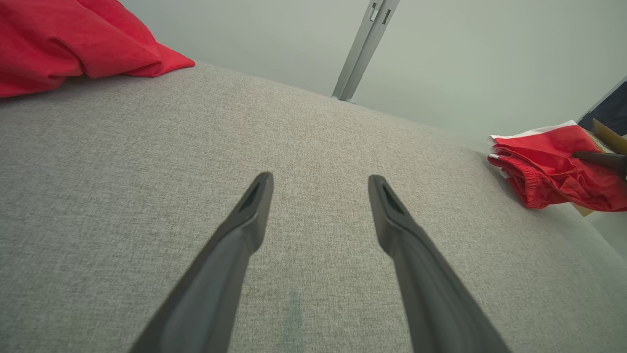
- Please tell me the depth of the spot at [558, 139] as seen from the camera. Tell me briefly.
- The spot at [558, 139] sits about 344 mm away.
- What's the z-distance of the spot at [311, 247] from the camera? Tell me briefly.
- Roughly 179 mm from the viewpoint.
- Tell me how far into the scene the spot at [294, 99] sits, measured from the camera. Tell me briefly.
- I'd say 339 mm.
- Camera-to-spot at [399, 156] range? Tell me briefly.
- About 316 mm from the camera.
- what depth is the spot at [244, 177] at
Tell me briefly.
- Approximately 203 mm.
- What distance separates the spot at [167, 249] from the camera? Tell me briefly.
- Depth: 145 mm.
